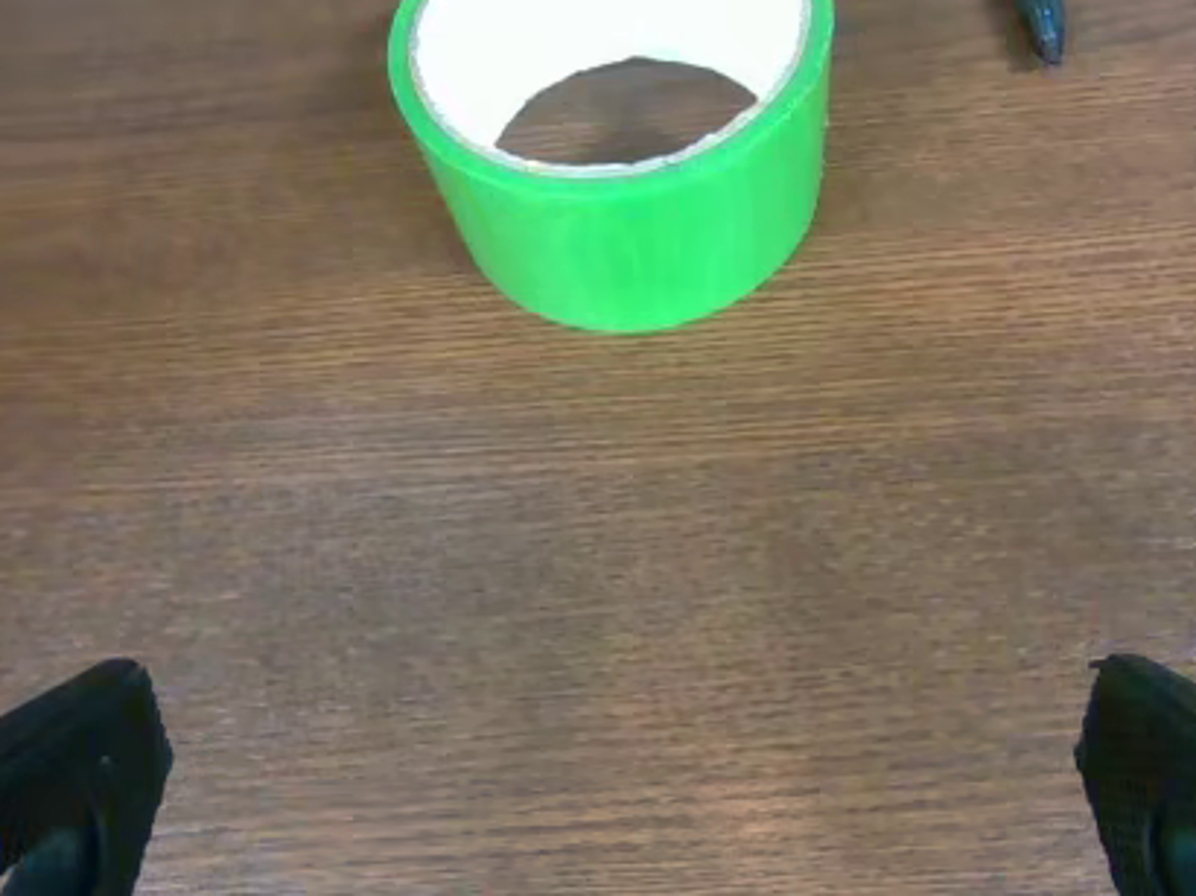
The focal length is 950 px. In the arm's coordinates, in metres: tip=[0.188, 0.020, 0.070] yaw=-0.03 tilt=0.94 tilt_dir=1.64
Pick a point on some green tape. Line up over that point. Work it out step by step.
Green tape: at (622, 249)
Spot straight below the gripper: (688, 777)
Offset right in the picture ≈ -0.009 m
Offset up in the picture ≈ 0.092 m
Picture right, in the arm's axes = (cos(yaw), sin(yaw)) = (cos(-0.03), sin(-0.03)) = (1.000, -0.030)
Picture up, in the arm's axes = (-sin(yaw), cos(yaw)) = (0.030, 1.000)
Move = offset right × picture right + offset up × picture up = -0.009 × (1.000, -0.030) + 0.092 × (0.030, 1.000) = (-0.006, 0.092) m
New position = tip + move = (0.188, 0.020) + (-0.006, 0.092) = (0.182, 0.112) m
Length of the move = √((-0.006)² + 0.092²) = 0.092 m
Lined up before the move (within 0.02 m)? 0.092 ≥ 0.02, so no
